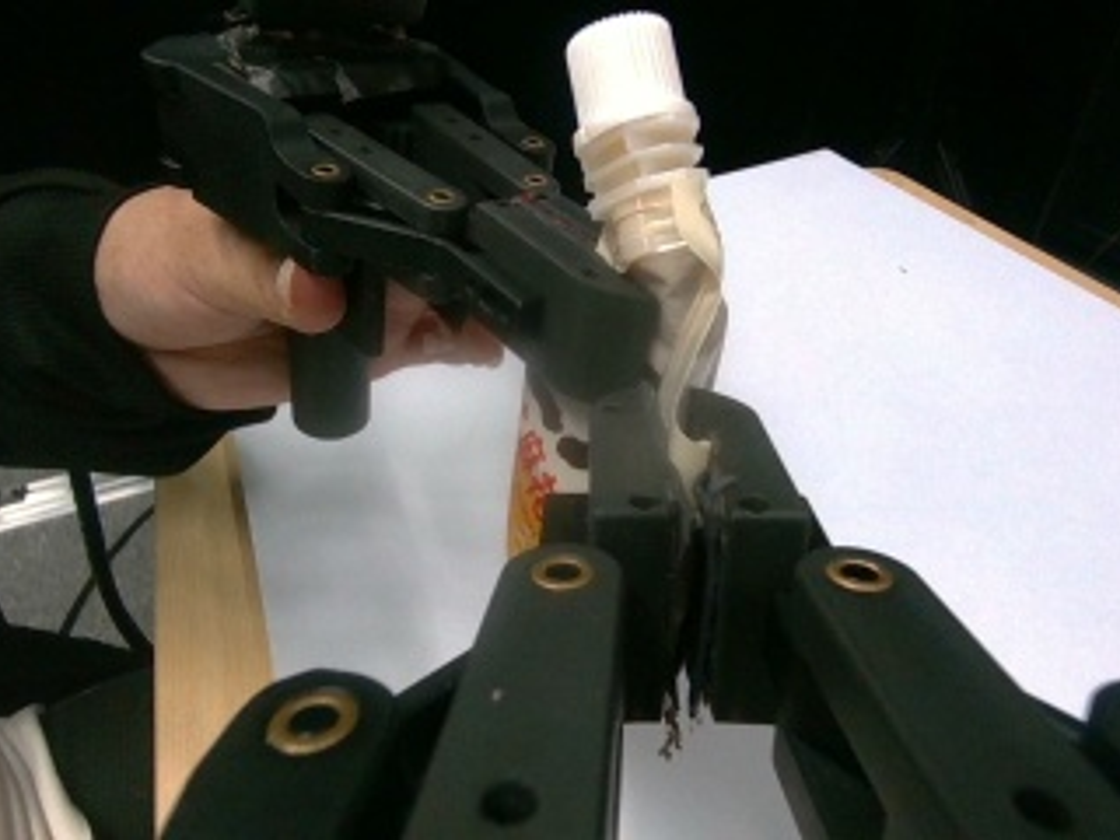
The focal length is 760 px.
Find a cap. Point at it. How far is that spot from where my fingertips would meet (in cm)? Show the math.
Where the fingertips would meet: at (650, 463), depth ~ 11.2 cm
Cap: at (624, 61), depth ~ 11.6 cm
Forward = object depth - fingertip depth = 11.6 - 11.2 = 0.4 cm
Right of the fingertips ~ -0.4 cm
Down from the fingertips ~ -6.1 cm
Distance = sqrt(forward**2 + right**2 + down**2) = sqrt(0.4**2 + (-0.4)**2 + (-6.1)**2) = 6.1 cm
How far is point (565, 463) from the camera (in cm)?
15.1
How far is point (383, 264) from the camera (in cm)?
14.5
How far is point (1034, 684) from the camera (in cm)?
28.0
